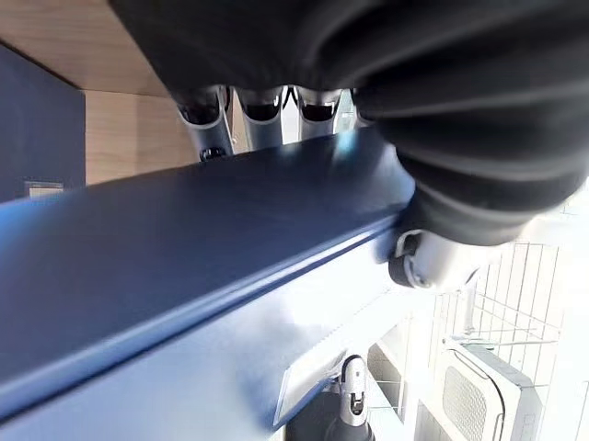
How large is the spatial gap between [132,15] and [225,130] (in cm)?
6.1

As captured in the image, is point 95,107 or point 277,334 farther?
point 95,107

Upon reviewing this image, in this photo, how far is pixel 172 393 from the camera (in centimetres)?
6.2

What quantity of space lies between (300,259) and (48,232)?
0.052 m

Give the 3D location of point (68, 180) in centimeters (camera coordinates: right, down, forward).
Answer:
(-43.8, -8.8, 52.3)

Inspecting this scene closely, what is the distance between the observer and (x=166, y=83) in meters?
0.072

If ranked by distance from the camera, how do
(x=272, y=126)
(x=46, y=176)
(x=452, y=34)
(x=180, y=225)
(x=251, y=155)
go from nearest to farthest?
(x=452, y=34), (x=180, y=225), (x=251, y=155), (x=272, y=126), (x=46, y=176)

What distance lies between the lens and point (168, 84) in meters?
0.072

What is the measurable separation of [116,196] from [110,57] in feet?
1.715

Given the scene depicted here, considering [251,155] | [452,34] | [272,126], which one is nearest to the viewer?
[452,34]

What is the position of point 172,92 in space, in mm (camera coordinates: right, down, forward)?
(-36, -38, 78)

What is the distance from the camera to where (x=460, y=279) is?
78 mm

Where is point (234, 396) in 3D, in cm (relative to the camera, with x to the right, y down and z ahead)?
(-2.0, 4.9, 8.1)

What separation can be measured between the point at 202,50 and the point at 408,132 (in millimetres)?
46

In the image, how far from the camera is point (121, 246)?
57mm

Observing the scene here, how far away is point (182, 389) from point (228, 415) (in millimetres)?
31

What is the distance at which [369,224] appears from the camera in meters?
0.079

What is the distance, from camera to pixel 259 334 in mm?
70

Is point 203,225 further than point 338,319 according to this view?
No

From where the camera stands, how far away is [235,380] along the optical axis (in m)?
0.075

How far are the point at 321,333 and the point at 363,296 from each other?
0.85 inches

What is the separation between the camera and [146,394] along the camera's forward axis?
57mm

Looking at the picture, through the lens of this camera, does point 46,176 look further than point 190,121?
Yes
